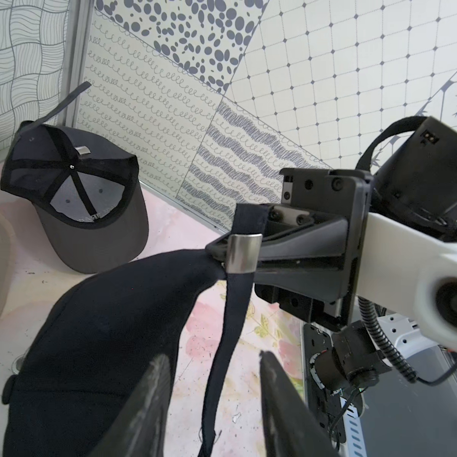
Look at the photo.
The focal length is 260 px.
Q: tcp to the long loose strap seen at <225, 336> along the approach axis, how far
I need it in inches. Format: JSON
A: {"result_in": 1.2}
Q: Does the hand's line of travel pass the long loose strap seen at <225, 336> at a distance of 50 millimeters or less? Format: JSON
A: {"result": true}
